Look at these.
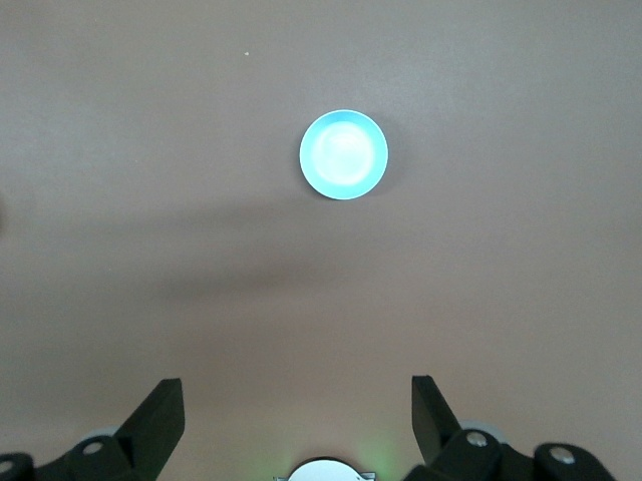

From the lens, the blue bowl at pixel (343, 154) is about 56.4 centimetres away.
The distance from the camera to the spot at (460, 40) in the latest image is 52.5 centimetres.
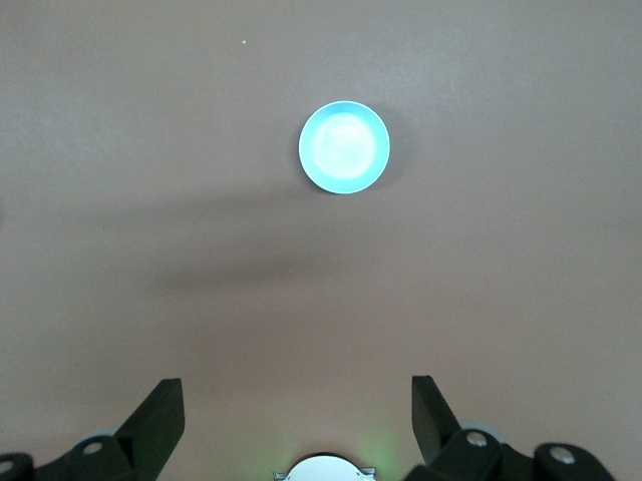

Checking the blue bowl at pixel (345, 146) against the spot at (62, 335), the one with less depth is the blue bowl at pixel (345, 146).
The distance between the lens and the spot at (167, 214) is 58.6 centimetres.
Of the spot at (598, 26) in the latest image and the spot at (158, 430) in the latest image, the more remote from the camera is the spot at (598, 26) in the latest image.
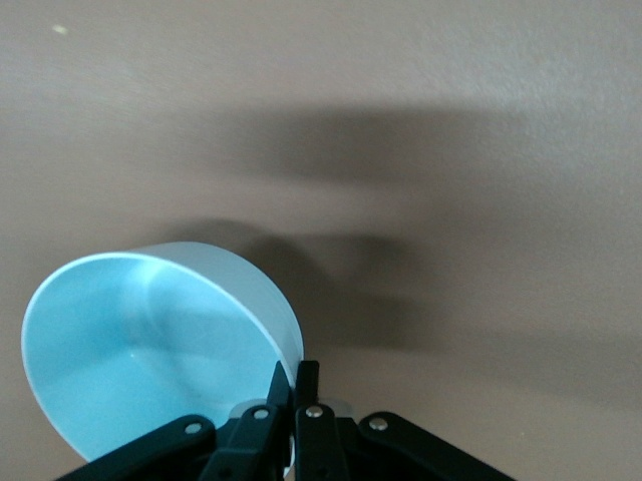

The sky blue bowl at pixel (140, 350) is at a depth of 20.2 centimetres.
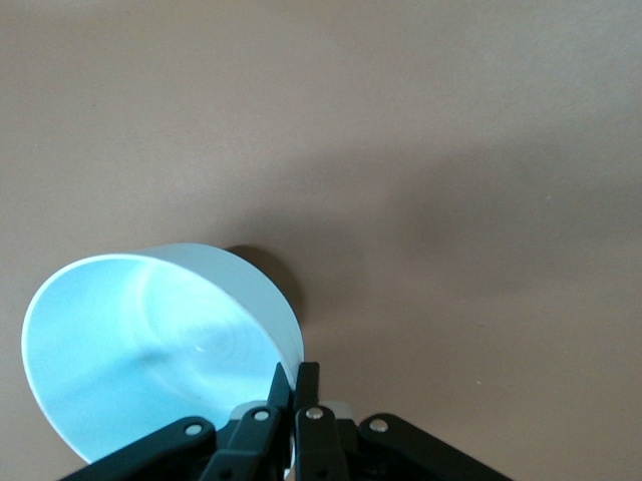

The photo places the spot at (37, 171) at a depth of 42.2 centimetres.
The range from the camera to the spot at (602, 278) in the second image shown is 59.1 centimetres.
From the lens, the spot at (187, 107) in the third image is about 19.5 centimetres away.
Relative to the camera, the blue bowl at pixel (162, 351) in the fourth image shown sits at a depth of 20.6 centimetres.
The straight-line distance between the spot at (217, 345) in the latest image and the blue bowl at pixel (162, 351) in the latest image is 3.1 centimetres.
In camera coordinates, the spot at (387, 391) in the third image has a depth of 20.7 centimetres.
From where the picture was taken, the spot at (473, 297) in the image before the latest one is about 18.0 centimetres away.
